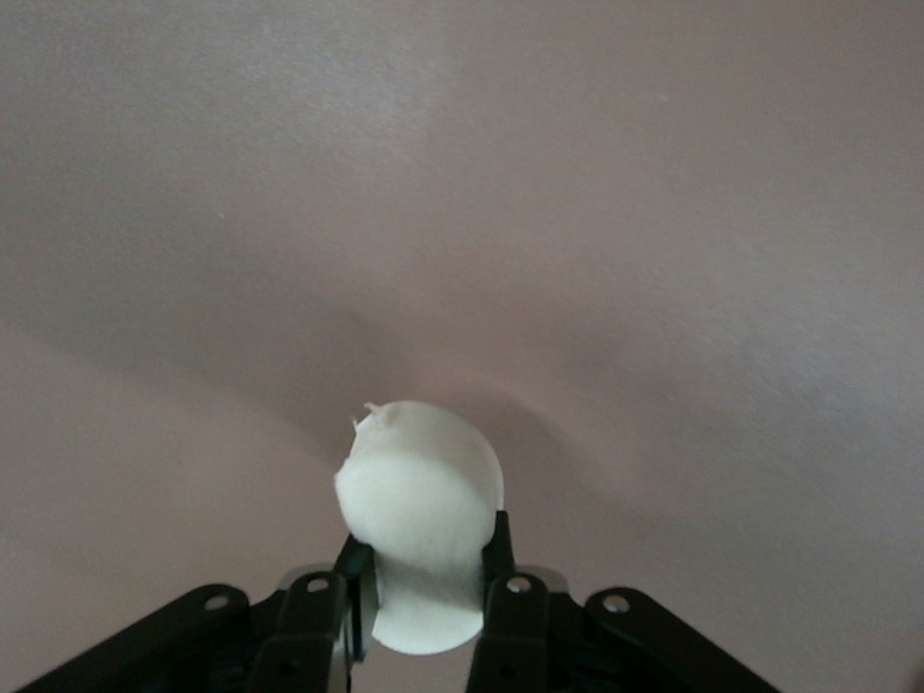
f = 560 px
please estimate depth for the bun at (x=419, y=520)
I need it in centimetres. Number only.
13
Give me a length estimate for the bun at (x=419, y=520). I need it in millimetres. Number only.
64
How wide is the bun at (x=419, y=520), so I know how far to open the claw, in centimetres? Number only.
4
